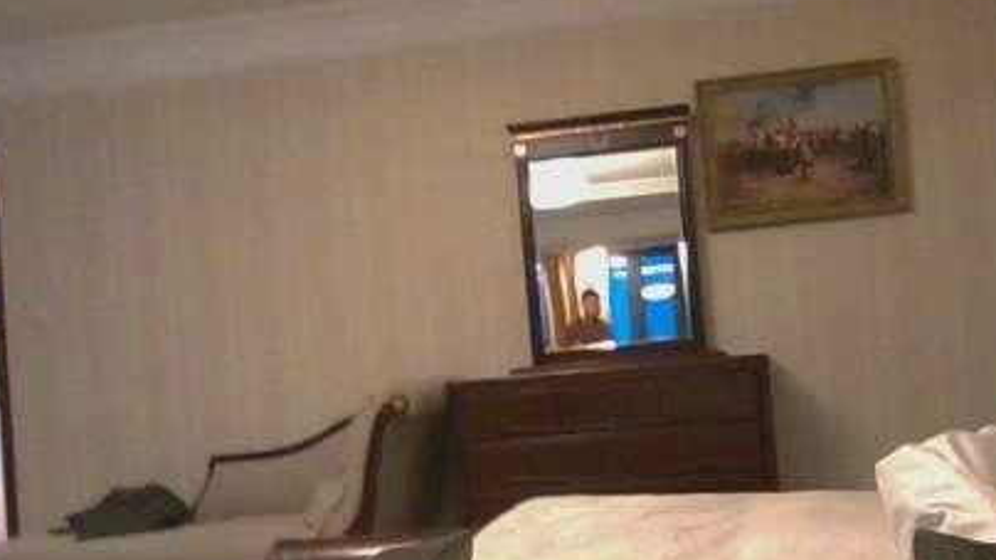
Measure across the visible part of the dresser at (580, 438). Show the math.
Physical size ~ 107.7 cm
Opposite edges: (452, 453), (770, 416)
Size in pixels = sqrt((770 - 452)**2 + (453 - 416)**2) = 320 px
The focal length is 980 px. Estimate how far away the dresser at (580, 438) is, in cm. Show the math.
Depth = focal length * physical size / size in pixels = 980 * 107.7 / 320 = 329.8 cm
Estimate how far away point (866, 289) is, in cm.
361.2
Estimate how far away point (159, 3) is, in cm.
368.2
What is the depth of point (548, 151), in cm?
371.6
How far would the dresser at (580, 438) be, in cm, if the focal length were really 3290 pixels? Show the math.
Depth = focal length * physical size / size in pixels = 3290 * 107.7 / 320 = 1107.3 cm
